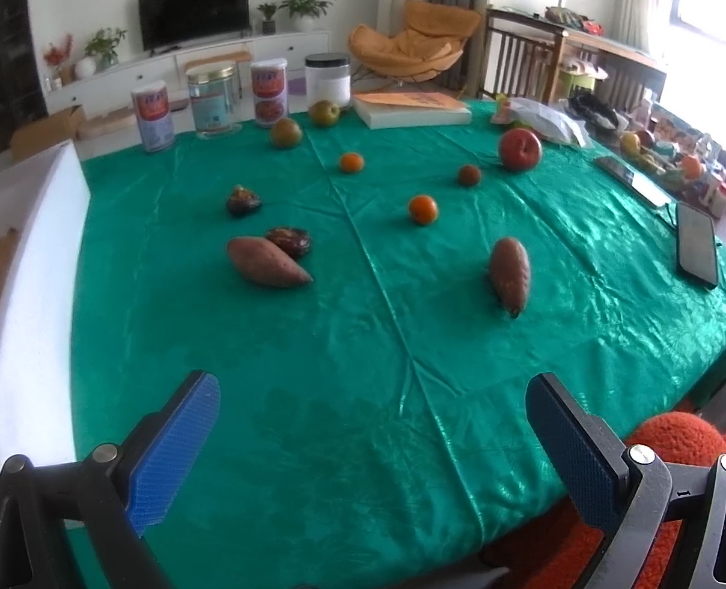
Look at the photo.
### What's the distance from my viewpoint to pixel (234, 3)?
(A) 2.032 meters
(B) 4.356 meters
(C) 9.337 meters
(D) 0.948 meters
A

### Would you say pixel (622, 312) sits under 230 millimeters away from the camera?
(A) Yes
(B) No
B

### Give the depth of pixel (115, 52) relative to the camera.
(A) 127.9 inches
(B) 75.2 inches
B

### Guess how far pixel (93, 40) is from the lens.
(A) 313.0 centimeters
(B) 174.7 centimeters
B

